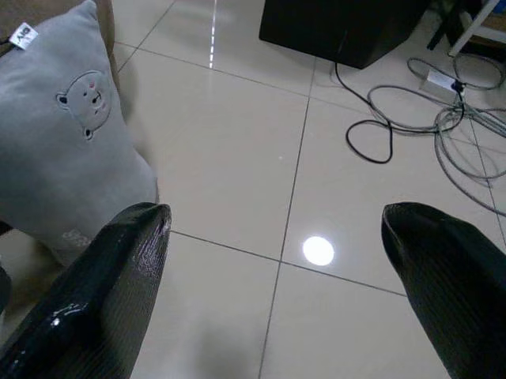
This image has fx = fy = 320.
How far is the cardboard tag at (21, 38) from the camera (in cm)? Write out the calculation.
True span ≈ 2.6 cm
Edges: (16, 45), (31, 27)
Span in the image = √((31 - 16)² + (45 - 27)²) = 23 px
Depth = focal length · true span / span in the image = 320 · 2.6 / 23 = 36.2 cm
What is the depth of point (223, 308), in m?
0.586
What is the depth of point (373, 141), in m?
0.878
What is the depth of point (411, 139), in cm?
90.6
